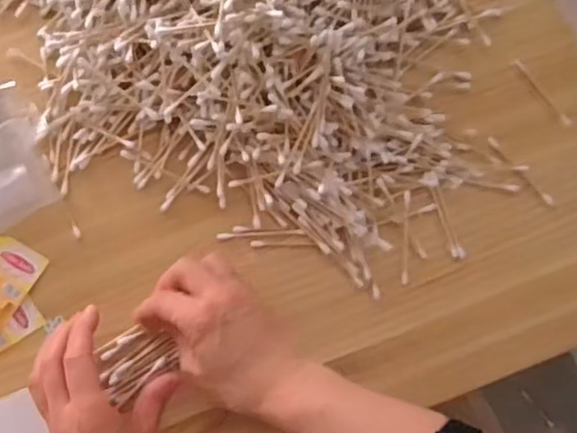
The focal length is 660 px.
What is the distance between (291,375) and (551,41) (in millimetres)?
342

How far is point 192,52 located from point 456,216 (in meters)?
0.224

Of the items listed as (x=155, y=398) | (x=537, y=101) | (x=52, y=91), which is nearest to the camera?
(x=155, y=398)

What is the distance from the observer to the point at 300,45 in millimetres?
476

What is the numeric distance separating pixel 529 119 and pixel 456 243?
0.372 ft

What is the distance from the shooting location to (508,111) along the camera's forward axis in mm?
537

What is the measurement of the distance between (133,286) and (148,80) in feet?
0.486

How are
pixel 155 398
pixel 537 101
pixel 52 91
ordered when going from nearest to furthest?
pixel 155 398, pixel 52 91, pixel 537 101

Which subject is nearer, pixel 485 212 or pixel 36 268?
pixel 36 268

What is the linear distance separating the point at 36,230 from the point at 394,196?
262mm

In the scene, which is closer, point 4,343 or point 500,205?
point 4,343

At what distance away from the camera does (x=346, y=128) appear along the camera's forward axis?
50.1 cm

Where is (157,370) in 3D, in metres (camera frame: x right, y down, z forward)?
(-0.091, 0.106, 0.440)

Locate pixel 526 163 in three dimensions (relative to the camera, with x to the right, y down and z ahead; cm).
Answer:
(17.3, -3.6, 52.5)

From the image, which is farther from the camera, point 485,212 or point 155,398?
point 485,212

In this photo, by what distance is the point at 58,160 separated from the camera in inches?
18.58

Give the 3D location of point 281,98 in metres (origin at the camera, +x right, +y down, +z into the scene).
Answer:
(-0.007, -0.081, 0.477)

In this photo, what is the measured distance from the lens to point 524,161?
0.526 metres

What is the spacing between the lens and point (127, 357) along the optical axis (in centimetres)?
44.4

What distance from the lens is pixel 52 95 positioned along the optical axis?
47.8 cm

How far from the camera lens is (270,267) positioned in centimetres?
48.2

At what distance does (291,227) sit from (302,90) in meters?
0.098

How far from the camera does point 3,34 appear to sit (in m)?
0.491
